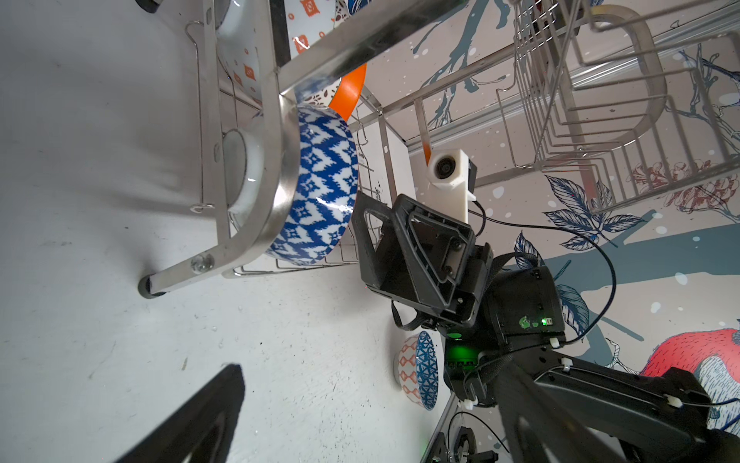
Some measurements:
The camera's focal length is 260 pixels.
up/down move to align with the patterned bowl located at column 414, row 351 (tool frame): 11 inches down.
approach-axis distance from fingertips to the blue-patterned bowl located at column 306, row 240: 3 inches.
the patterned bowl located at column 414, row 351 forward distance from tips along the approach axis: 10 inches.
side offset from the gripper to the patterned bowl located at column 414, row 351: 3 inches to the right.
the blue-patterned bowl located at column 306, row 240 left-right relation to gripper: Left.
